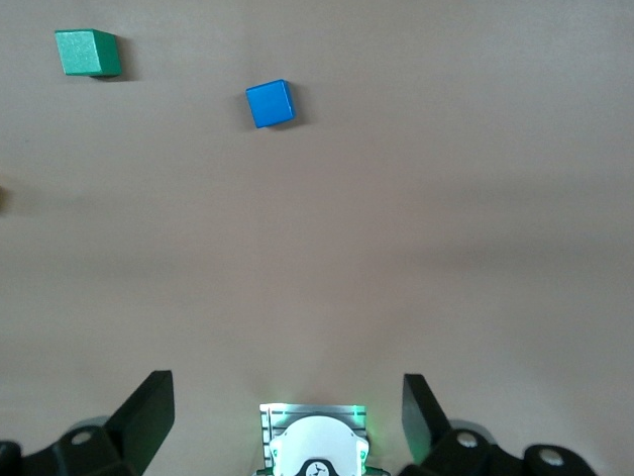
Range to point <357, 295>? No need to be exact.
around 63 centimetres
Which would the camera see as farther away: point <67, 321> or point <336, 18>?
point <67, 321>
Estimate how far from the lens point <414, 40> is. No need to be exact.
around 50 centimetres
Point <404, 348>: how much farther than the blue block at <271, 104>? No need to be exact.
around 17 centimetres
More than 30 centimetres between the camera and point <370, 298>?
yes
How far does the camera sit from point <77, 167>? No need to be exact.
around 57 centimetres
